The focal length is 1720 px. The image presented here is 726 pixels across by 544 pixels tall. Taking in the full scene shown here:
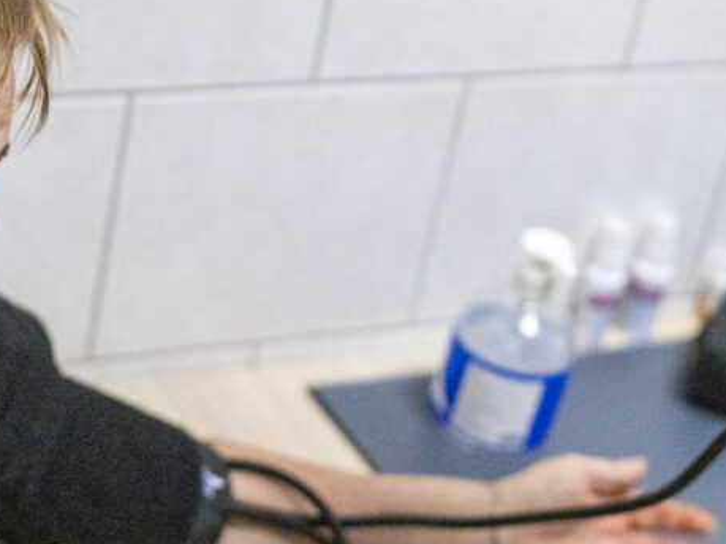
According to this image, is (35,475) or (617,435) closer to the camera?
(35,475)

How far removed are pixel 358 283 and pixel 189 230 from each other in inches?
8.2

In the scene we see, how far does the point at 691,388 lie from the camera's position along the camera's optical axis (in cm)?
168

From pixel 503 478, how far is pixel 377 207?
0.28 m

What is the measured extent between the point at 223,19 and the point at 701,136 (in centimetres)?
58

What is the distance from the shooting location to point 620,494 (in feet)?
4.70

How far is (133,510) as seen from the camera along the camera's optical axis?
1.24 metres

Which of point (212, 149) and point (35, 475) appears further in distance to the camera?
point (212, 149)

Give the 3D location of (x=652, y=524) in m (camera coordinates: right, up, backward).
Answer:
(0.24, -0.21, -1.45)

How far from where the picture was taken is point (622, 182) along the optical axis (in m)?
1.74

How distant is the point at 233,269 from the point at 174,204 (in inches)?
4.1

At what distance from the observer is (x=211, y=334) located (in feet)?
5.25

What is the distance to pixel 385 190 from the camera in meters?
1.61

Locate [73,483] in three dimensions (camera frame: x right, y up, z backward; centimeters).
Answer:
(-20, -15, -122)

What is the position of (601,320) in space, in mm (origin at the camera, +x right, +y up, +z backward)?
(242, -49, -1743)

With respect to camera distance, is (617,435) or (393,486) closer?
(393,486)

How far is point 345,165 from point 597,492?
37 cm

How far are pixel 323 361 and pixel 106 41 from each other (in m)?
0.43

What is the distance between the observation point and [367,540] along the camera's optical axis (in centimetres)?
134

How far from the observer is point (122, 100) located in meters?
1.41

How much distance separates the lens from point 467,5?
1.54 metres
